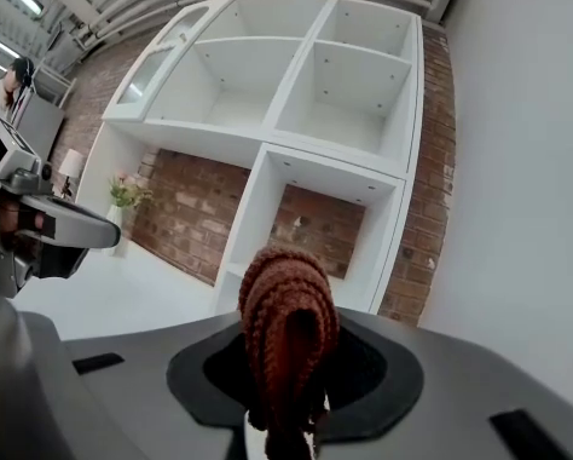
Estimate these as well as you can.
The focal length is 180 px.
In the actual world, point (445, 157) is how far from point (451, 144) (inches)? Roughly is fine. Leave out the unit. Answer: 3
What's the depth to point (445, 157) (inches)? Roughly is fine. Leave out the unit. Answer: 22
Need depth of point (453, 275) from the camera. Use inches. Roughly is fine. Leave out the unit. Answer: 17
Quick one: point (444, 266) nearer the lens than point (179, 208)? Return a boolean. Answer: True
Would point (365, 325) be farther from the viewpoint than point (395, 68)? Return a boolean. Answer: False
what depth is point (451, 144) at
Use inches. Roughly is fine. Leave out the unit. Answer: 21
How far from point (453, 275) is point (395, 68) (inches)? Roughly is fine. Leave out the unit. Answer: 25
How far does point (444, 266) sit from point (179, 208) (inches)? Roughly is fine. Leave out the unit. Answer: 41
